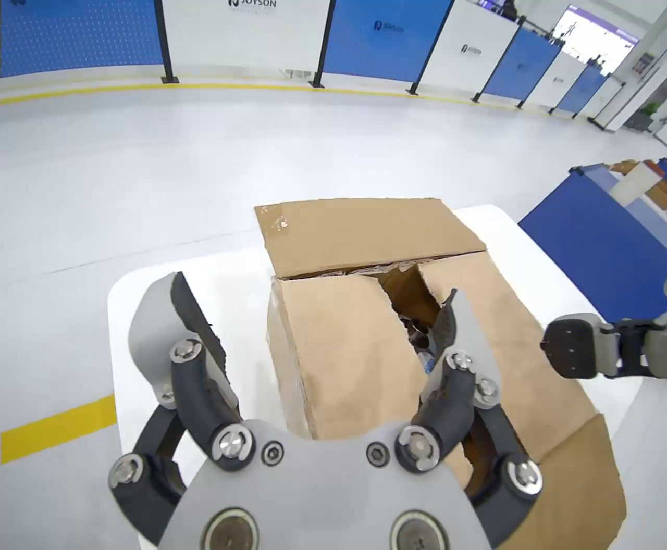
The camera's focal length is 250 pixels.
Tell me the distance between the camera and the spot at (332, 74). Give it in feet. Round it. Depth: 9 feet.
Estimate depth: the spot at (402, 170). Give it in feet. Round it. 7 feet from the camera.
Looking at this photo, what's the depth of the spot at (507, 119), in feet? Round it. About 12 feet.
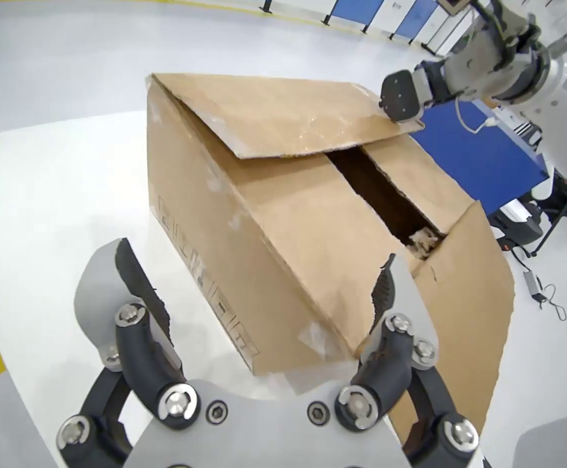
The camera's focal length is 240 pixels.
Tell me the distance between the camera and the spot at (45, 140). Give it in feet. Round it. Depth: 1 foot.
Estimate depth: the spot at (411, 45). Give it in feet. Round it. 19 feet from the camera.
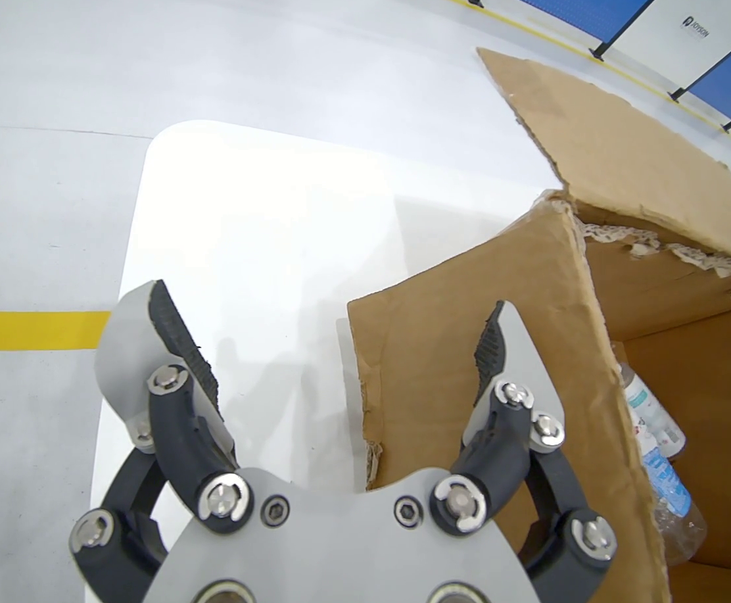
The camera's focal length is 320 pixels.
Tell me the distance between the camera and the spot at (97, 414). Give it in feet. Round it. Depth: 2 feet.
Estimate depth: the spot at (454, 216). Give it in feet. Round it. 1 foot from the camera.
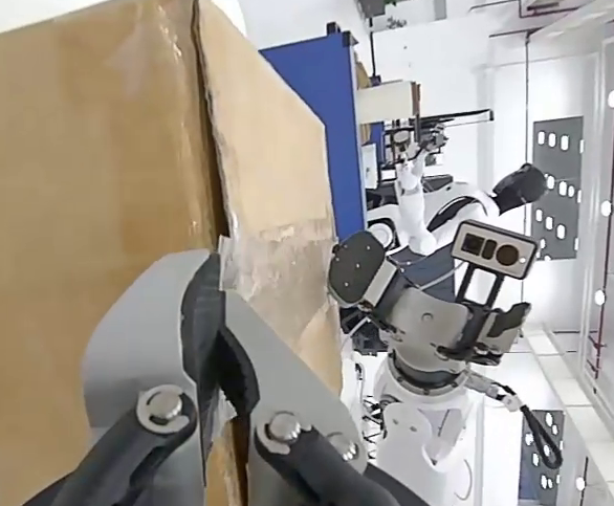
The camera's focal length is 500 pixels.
Tell me the distance between the camera and the spot at (610, 284). Give it in feet. Round it. Depth: 25 feet.
Estimate depth: the spot at (608, 332). Give it in feet. Round it. 25 feet from the camera.
